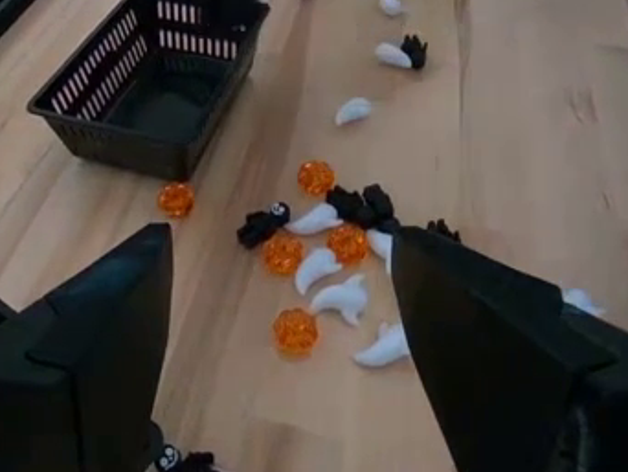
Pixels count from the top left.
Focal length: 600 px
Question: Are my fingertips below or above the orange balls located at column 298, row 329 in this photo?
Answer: The fingertips appear above the orange balls located at column 298, row 329 in the photo.

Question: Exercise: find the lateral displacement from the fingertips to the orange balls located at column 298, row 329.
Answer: Roughly 1.8 cm right.

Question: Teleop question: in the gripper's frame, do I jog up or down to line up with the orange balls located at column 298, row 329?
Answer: Shift down.

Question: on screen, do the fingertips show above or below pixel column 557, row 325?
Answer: The fingertips appear above pixel column 557, row 325 in the image.

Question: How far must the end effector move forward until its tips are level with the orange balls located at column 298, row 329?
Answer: 16.2 cm.

